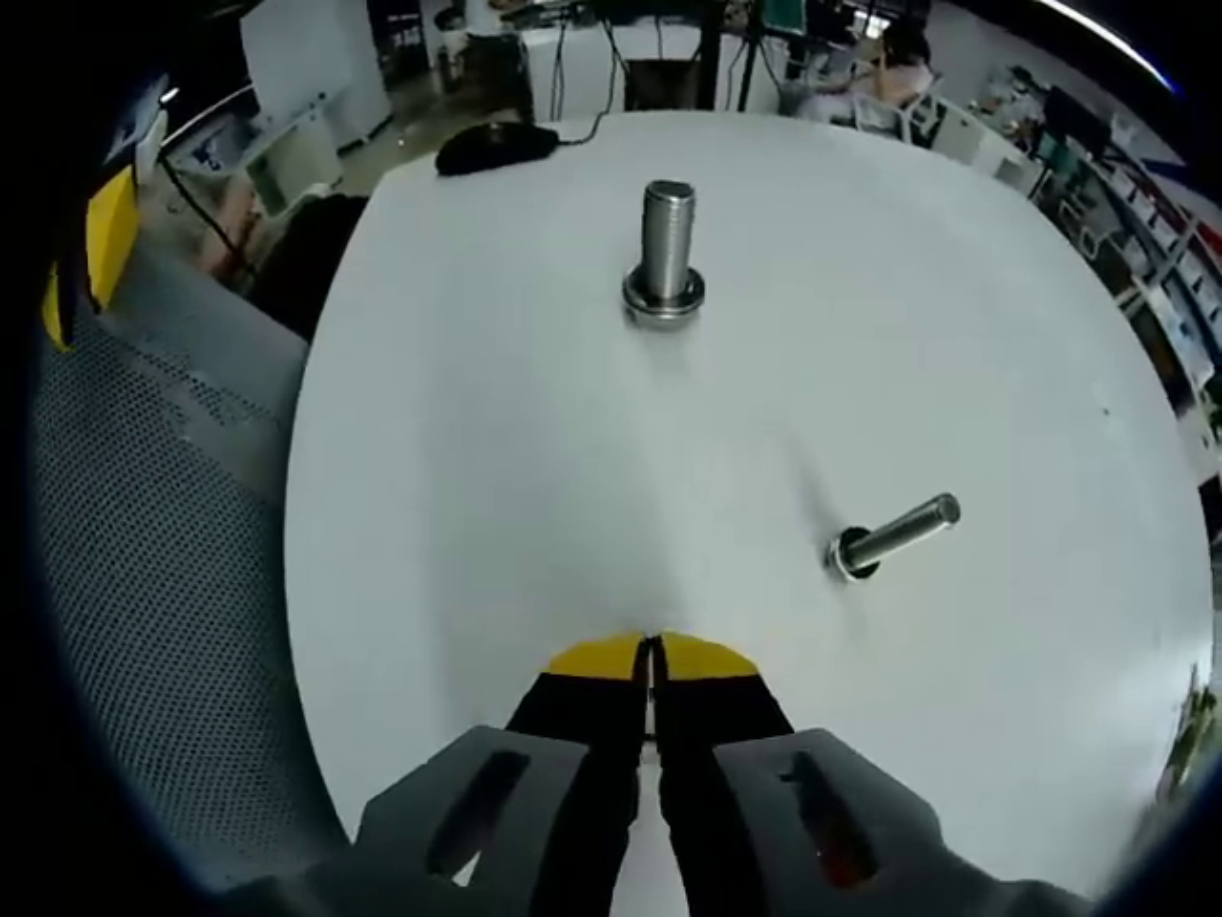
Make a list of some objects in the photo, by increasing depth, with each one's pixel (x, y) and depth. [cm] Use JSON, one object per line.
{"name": "silver metal bolt", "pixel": [856, 553], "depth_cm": 11.8}
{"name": "silver metal bolt", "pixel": [663, 289], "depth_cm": 15.8}
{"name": "black computer mouse", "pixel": [487, 146], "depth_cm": 24.6}

